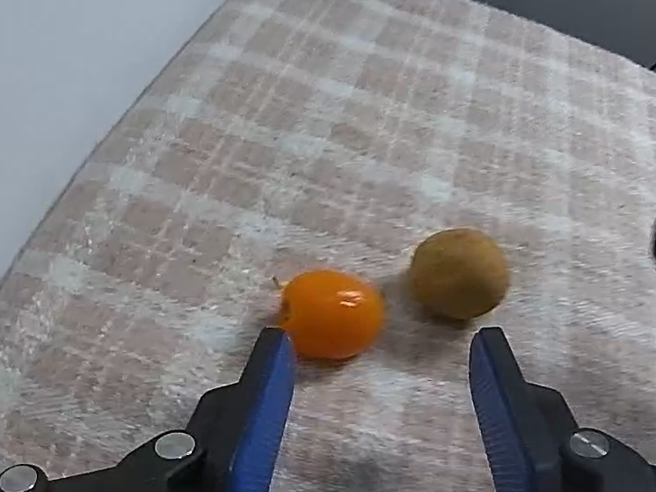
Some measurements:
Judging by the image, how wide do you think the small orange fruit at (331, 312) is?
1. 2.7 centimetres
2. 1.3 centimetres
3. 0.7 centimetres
1
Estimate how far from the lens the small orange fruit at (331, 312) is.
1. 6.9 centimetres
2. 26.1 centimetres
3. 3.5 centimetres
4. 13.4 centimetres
4
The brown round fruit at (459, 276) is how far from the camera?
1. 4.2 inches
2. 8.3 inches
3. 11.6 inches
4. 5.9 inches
4
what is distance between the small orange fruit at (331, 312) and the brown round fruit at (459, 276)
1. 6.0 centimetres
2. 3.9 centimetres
2
